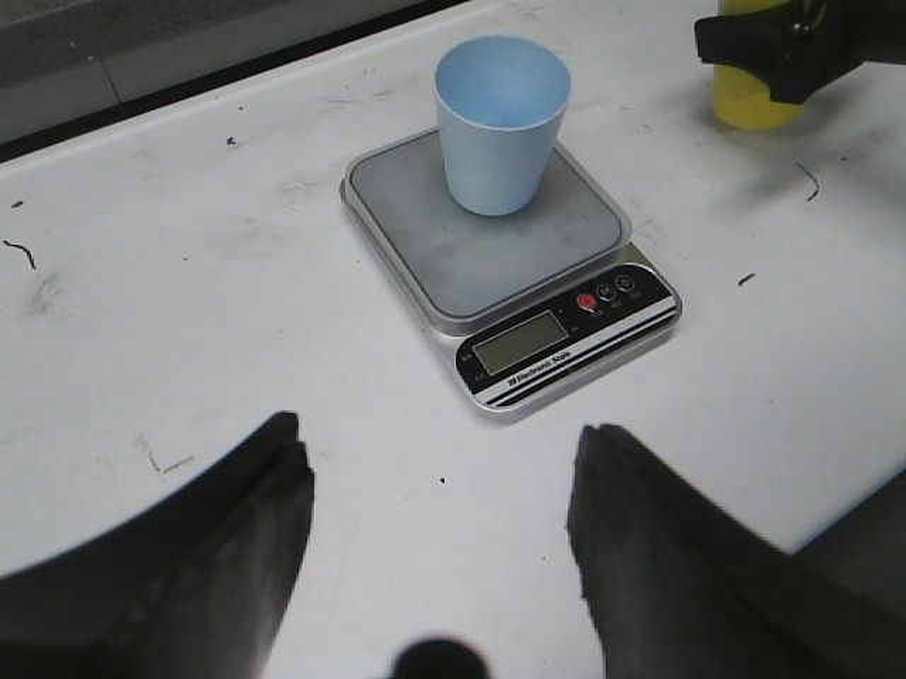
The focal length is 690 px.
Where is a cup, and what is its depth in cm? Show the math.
Location: (501, 85)
Edge pixels: (502, 36), (502, 214)
Size in the image = 214 - 36 = 178 px
Physical size ≈ 10.1 cm
Distance from the camera = focal length × physical size / size in the image = 690 × 10.1 / 178 = 39.2 cm
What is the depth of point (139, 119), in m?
0.522
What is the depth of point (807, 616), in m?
0.067
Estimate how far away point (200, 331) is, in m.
0.423
